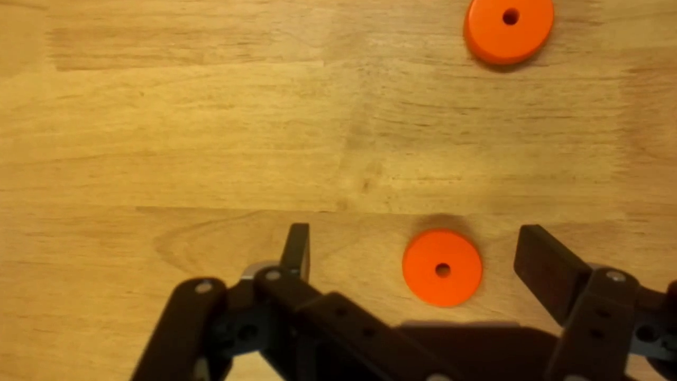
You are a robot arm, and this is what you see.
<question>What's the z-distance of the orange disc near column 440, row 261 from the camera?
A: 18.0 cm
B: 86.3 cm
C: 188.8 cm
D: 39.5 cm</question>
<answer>A</answer>
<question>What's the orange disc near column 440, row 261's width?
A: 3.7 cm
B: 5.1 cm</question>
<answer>A</answer>
